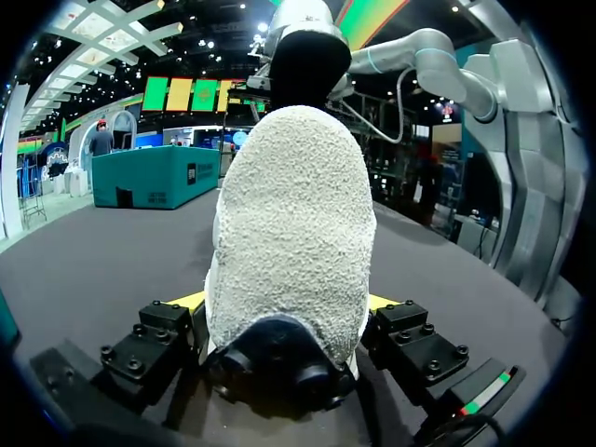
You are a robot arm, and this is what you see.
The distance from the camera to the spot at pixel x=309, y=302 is 2.4 inches.
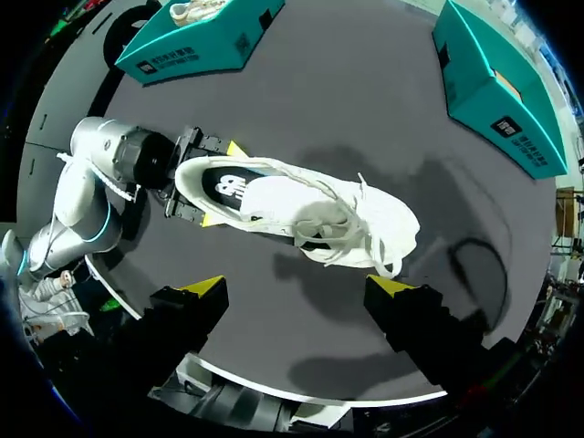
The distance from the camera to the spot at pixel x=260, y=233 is 11.0 inches.
